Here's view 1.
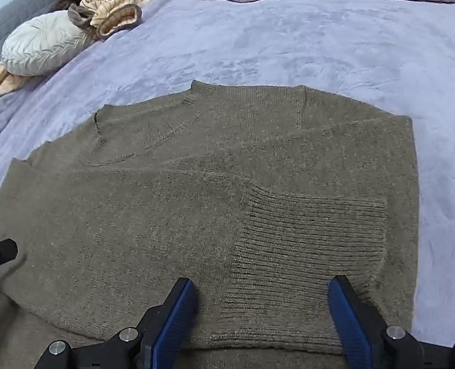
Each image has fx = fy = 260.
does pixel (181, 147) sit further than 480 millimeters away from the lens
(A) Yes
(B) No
B
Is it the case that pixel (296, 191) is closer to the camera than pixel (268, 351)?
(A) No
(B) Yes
A
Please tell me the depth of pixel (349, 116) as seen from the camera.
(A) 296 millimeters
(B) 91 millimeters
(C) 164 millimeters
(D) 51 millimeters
C
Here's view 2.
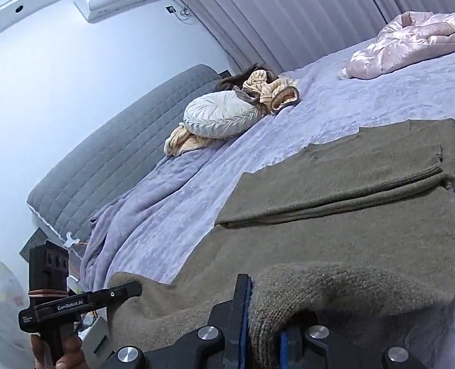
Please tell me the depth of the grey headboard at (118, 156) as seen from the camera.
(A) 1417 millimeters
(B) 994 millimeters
A
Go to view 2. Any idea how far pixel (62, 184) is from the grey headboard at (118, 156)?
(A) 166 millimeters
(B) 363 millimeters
B
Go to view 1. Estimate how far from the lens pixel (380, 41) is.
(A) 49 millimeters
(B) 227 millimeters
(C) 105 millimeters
B
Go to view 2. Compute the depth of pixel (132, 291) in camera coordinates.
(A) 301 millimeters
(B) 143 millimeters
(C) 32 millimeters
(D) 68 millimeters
A
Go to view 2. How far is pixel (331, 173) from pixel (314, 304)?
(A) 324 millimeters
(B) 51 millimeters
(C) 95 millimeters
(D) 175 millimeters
A
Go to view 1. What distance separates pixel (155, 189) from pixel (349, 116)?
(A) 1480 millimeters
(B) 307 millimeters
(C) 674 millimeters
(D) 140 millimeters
D
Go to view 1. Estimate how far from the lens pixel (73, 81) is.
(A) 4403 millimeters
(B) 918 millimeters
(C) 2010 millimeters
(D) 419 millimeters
D
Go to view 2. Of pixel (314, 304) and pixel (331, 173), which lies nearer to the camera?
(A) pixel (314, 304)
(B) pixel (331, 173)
A
